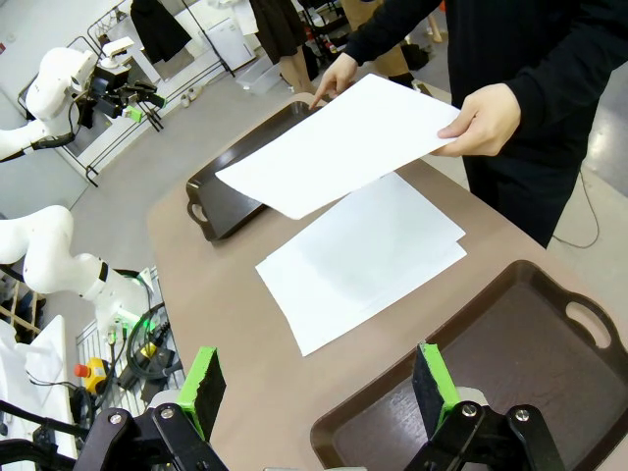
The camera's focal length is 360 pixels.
Quick one: depth of point (265, 90)? (in m) Answer: 3.253 m
I'm trying to figure out if point (399, 180) or point (188, 67) is closer to the camera. Which? Answer: point (399, 180)
Check if point (572, 169) is closer to camera than point (576, 82). Yes or no? Answer: no
For my depth test, please say which of point (109, 256) and point (265, 370) is the farther object. Answer: point (109, 256)
